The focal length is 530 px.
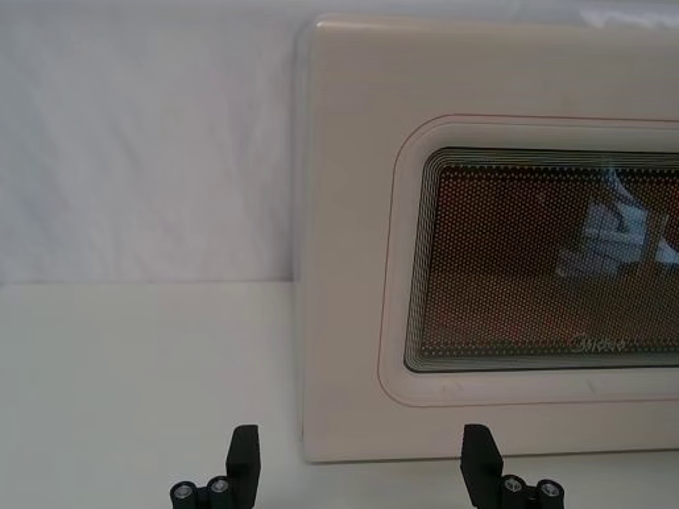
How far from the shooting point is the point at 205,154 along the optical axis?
51.3 centimetres

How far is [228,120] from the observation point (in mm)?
503

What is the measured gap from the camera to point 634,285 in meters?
0.283

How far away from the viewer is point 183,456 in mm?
317

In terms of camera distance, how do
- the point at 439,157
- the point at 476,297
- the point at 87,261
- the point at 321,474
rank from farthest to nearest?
the point at 87,261, the point at 321,474, the point at 476,297, the point at 439,157

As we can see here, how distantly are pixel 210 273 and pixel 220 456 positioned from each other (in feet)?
0.900

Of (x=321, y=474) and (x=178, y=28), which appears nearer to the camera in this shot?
(x=321, y=474)

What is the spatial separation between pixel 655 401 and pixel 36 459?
373 millimetres

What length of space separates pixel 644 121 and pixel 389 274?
0.448 ft

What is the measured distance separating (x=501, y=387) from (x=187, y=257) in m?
0.368

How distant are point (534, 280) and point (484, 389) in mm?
68

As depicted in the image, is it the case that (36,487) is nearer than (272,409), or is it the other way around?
(36,487)

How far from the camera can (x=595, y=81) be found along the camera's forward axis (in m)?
0.231

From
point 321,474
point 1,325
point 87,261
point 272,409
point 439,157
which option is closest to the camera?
point 439,157

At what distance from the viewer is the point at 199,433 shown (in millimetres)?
338

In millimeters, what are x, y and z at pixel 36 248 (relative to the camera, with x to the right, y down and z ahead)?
(-312, -6, 529)

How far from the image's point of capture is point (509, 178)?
25.1 cm

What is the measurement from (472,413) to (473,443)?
0.129 metres

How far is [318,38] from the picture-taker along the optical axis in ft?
0.701

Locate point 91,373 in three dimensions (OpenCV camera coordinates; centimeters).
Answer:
(-19.1, 9.2, 39.6)

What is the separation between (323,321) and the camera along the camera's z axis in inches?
10.42

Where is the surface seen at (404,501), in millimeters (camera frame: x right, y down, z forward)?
(36, 138, 289)
